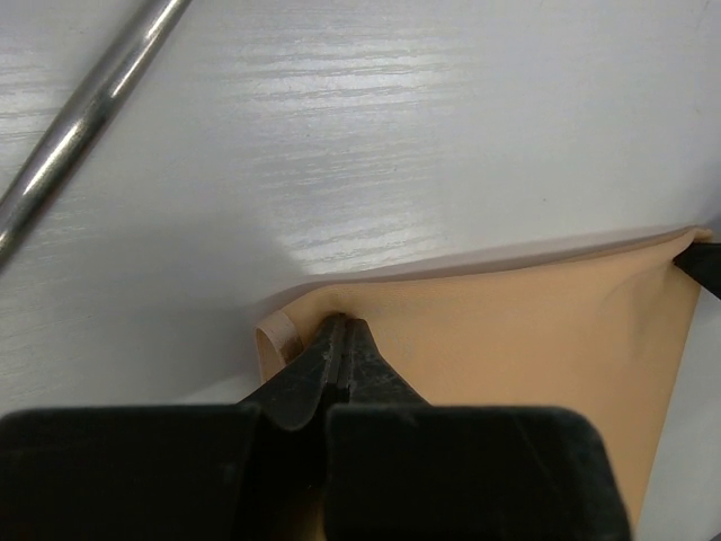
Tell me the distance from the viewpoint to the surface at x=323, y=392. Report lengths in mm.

About 83 mm.

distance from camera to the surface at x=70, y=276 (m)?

About 0.110 m.

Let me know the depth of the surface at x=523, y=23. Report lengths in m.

About 0.141 m.

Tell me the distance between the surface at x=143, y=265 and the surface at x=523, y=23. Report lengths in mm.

About 138 mm.

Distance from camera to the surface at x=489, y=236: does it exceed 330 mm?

No.

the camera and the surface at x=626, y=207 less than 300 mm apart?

Yes.

